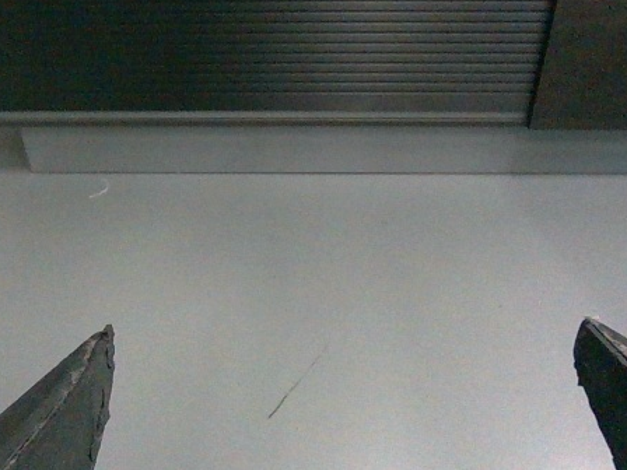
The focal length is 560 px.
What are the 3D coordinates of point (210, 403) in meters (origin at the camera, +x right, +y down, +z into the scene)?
(-0.151, 0.247, 0.819)

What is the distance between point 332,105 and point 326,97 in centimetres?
2.4

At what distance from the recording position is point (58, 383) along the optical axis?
8.4 cm

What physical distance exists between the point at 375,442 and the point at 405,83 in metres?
0.823

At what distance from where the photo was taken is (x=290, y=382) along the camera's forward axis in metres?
0.858

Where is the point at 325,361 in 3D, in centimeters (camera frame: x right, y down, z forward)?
(1.8, 20.1, 89.8)

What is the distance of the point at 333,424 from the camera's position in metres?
0.795

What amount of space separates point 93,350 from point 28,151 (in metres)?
1.512

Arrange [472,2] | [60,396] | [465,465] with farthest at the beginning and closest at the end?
[472,2] > [465,465] > [60,396]

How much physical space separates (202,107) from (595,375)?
129.4 cm

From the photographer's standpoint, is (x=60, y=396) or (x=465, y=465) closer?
(x=60, y=396)

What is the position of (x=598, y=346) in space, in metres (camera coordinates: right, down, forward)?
(0.048, 0.019, 0.097)

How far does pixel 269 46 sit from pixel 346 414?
0.816 meters

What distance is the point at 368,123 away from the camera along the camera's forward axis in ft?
4.390

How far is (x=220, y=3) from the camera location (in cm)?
118.8

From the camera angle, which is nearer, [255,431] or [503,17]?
[255,431]

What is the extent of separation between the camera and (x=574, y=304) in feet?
3.402

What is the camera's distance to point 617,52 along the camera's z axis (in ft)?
4.081

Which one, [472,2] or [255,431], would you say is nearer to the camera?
[255,431]

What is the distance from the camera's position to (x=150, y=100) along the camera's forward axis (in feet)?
4.250

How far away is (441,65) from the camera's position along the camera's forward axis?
4.156ft

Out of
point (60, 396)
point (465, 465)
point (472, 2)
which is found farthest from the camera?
point (472, 2)

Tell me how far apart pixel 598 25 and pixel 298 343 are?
3.074ft
